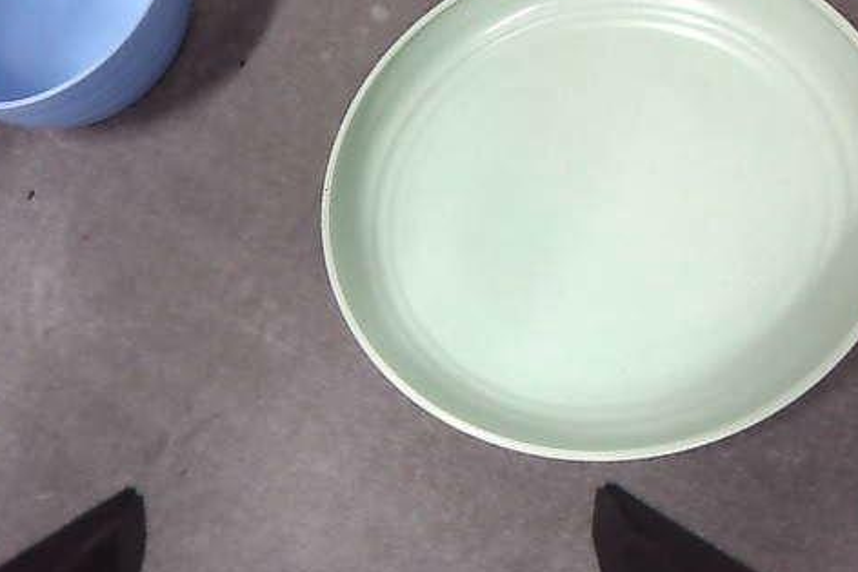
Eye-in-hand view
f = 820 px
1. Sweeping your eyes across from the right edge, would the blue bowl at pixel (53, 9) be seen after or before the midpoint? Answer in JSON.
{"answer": "after"}
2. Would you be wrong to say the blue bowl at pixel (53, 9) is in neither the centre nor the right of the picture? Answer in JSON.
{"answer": "no"}
